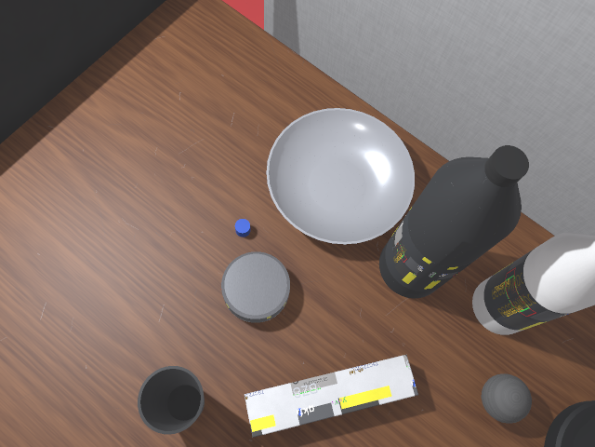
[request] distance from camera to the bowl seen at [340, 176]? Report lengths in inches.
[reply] About 30.0 inches
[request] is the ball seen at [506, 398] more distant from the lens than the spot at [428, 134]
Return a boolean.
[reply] False
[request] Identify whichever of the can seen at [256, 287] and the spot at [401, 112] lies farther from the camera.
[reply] The spot at [401, 112]
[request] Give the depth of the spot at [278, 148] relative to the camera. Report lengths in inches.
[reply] About 29.0 inches
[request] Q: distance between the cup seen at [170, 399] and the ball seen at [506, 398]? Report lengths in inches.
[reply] About 15.4 inches
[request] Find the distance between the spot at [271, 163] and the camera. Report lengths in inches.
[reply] About 28.5 inches
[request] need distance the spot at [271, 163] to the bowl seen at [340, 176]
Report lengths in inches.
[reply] About 4.1 inches
